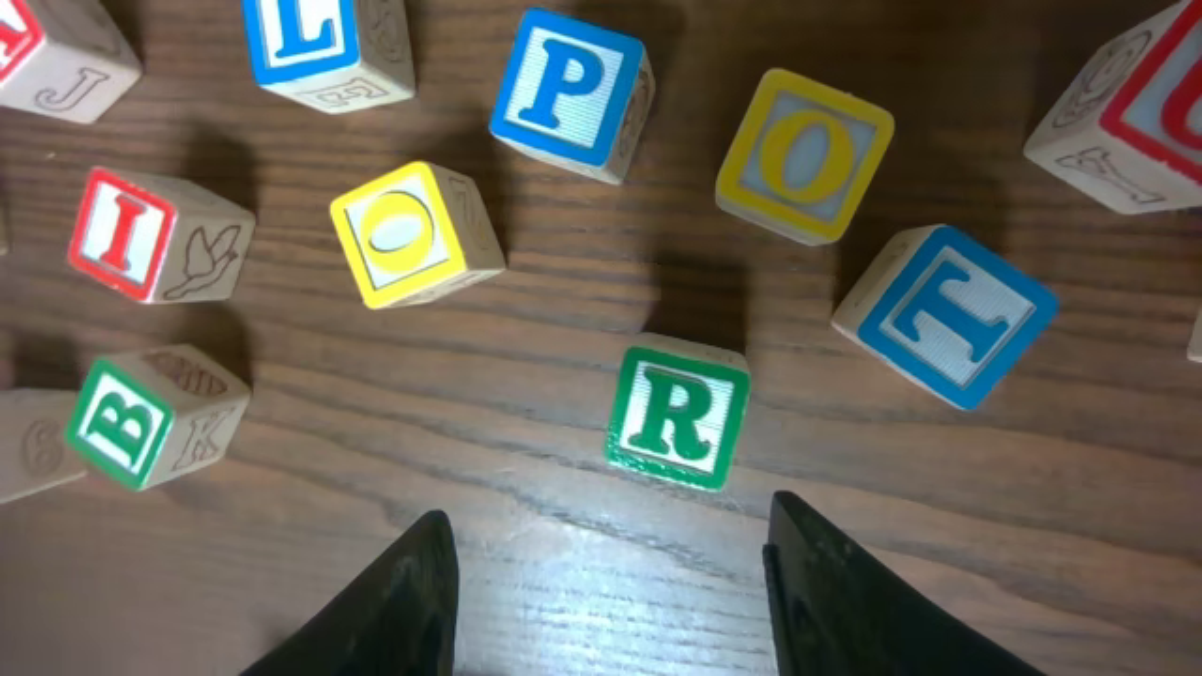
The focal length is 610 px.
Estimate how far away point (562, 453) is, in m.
0.18
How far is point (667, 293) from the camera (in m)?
0.17
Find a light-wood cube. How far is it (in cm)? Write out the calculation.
Location: (410, 218)
Endpoints: (349, 260), (484, 207)
Size in pixels = √((484 − 349)² + (260 − 207)²) = 145 px
True size ≈ 3.8 cm
Distance from the camera = focal length × true size / size in pixels = 610 × 3.8 / 145 = 16.0 cm
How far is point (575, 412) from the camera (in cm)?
17.8
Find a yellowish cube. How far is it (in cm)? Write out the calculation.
Location: (816, 134)
Endpoints: (738, 130), (866, 188)
Size in pixels = √((866 − 738)² + (188 − 130)²) = 141 px
True size ≈ 3.0 cm
Distance from the camera = focal length × true size / size in pixels = 610 × 3.0 / 141 = 13.0 cm
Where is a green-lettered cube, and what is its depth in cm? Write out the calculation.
Location: (682, 378)
Endpoints: (616, 395), (740, 426)
Size in pixels = √((740 − 616)² + (426 − 395)²) = 128 px
True size ≈ 2.9 cm
Distance from the camera = focal length × true size / size in pixels = 610 × 2.9 / 128 = 13.8 cm
